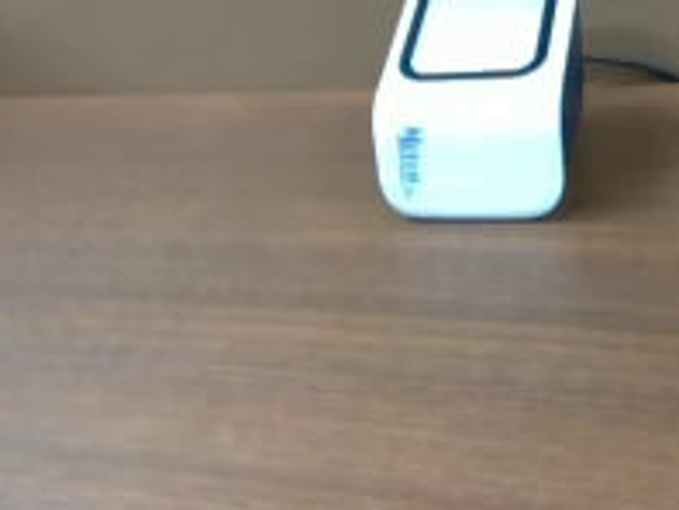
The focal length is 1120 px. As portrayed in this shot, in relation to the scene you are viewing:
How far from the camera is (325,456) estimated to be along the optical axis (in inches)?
15.88

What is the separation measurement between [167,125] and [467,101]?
10.26 inches

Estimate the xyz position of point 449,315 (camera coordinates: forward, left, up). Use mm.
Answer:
(463, -46, -24)

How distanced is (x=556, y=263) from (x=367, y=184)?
0.13m

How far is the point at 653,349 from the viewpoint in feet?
1.37

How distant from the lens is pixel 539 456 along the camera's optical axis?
380mm

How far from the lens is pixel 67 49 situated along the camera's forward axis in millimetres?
768

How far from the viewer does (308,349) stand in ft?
1.52

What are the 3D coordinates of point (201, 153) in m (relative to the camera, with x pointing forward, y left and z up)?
(0.653, 0.078, 0.060)

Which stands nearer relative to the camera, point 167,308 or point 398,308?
point 398,308

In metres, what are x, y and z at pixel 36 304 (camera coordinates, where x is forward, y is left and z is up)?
(0.539, 0.140, -0.022)

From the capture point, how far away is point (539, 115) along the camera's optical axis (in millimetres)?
487

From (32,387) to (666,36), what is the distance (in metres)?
0.38

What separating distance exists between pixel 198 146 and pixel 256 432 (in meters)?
0.28

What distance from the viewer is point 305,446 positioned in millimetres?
412

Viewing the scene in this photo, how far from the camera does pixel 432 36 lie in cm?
53.4

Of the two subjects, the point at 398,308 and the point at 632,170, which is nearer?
the point at 398,308

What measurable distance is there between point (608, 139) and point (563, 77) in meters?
0.09

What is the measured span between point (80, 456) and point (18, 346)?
3.81 inches

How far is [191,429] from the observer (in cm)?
43.3
